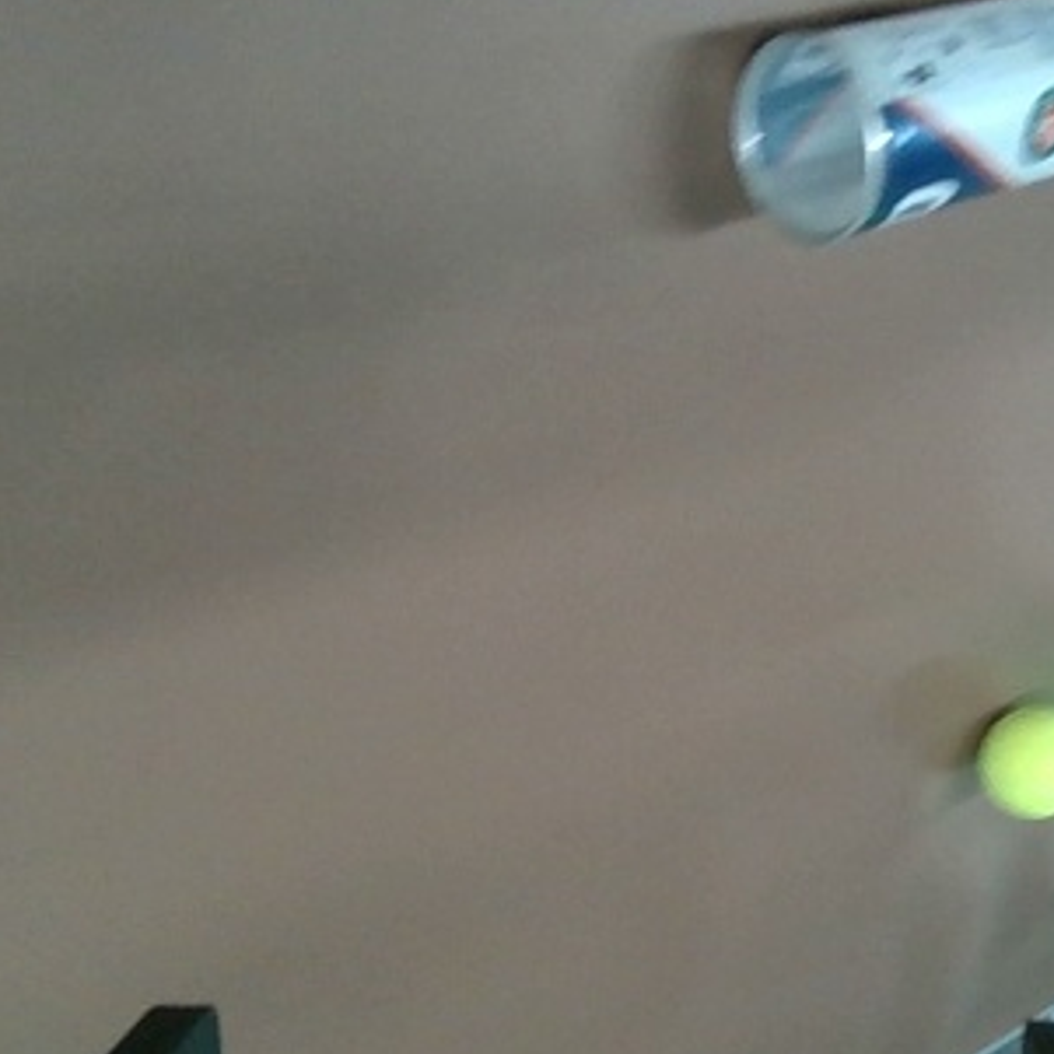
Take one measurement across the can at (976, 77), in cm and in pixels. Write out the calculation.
True size ~ 6.9 cm
Endpoints: (956, 6), (1008, 188)
Apparent size = sqrt((1008 - 956)**2 + (188 - 6)**2) = 189 px
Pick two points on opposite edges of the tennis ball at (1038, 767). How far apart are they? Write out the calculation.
True size ~ 6.9 cm
Endpoints: (1038, 705), (1038, 817)
Apparent size = 817 - 705 = 112 px
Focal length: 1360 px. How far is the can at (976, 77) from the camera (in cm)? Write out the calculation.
Distance from the camera = focal length * true size / apparent size = 1360 * 6.9 / 189 = 49.7 cm
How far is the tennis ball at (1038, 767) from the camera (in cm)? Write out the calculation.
Distance from the camera = focal length * true size / apparent size = 1360 * 6.9 / 112 = 83.8 cm
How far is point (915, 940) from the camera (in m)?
0.92
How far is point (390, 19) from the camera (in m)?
0.42
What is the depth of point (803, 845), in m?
0.78
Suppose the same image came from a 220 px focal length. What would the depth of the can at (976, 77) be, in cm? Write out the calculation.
Distance from the camera = focal length * true size / apparent size = 220 * 6.9 / 189 = 8.0 cm
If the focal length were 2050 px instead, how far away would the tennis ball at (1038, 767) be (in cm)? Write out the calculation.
Distance from the camera = focal length * true size / apparent size = 2050 * 6.9 / 112 = 126.3 cm
